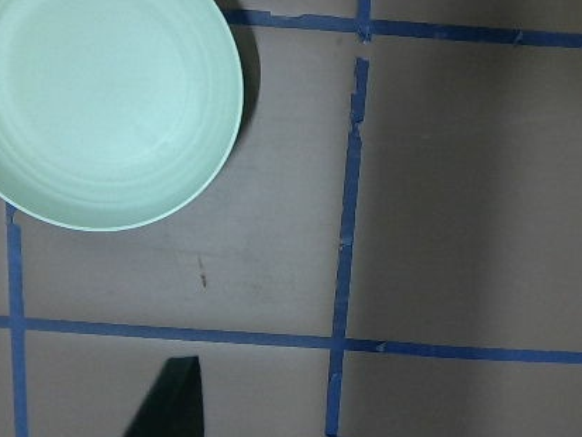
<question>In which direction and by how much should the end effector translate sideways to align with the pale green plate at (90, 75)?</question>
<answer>19.1 cm to the left</answer>
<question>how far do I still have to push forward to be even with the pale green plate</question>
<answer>roughly 29.9 cm</answer>
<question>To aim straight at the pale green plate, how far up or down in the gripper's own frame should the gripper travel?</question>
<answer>6.7 cm up</answer>
